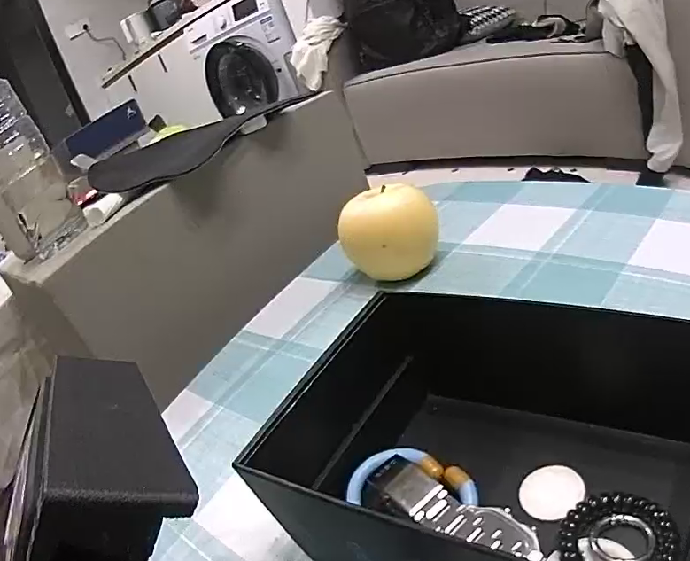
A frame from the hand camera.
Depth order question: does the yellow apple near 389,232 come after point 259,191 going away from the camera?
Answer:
No
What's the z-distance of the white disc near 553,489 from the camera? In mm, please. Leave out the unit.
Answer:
212
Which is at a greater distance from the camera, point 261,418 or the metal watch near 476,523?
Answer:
point 261,418
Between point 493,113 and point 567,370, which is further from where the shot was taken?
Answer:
point 493,113
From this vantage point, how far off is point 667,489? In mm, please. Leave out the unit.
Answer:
190
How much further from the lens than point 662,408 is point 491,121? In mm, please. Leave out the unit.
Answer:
1233
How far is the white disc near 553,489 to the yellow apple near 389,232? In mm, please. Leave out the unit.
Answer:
226
